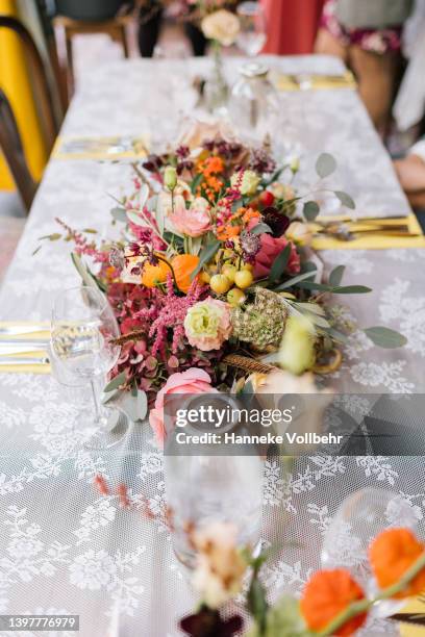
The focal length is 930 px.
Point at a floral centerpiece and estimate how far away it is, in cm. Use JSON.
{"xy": [216, 271], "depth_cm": 124.1}
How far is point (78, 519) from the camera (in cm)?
113.1
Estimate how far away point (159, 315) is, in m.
1.189
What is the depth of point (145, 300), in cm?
126.5
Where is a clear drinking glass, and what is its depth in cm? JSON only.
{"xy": [214, 492], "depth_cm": 98.6}
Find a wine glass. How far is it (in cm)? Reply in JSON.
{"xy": [85, 349], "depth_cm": 121.4}
